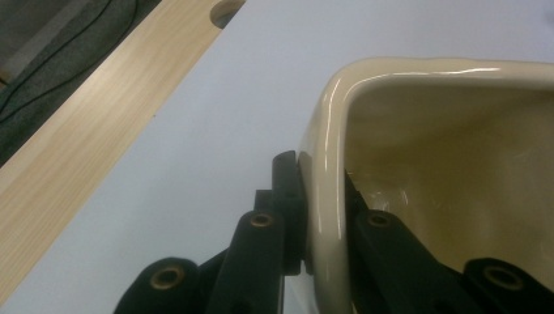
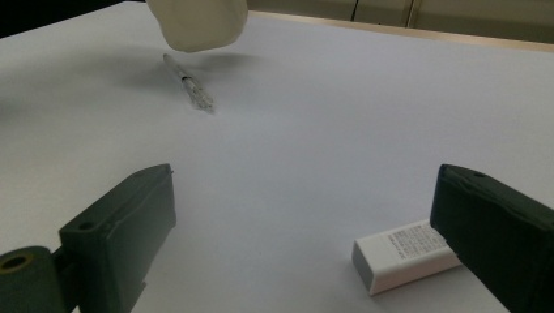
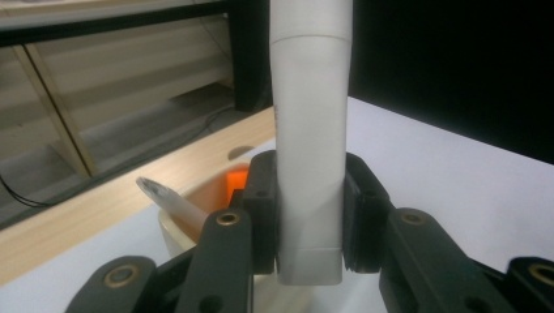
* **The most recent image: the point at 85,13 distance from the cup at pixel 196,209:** 103.1 cm
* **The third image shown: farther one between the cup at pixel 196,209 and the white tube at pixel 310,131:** the cup
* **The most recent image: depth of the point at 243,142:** 45.7 cm
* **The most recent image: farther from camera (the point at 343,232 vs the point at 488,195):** the point at 488,195
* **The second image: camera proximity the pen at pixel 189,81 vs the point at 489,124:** the point at 489,124
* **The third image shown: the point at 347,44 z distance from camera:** 8.4 cm
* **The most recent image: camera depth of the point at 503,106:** 52.8 cm
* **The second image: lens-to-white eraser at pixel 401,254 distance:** 12.3 cm
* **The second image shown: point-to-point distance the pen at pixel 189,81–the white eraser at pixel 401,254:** 24.9 cm
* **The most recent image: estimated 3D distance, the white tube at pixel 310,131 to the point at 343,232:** 3.4 cm
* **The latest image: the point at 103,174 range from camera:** 136.1 cm
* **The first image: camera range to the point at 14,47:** 114.4 cm
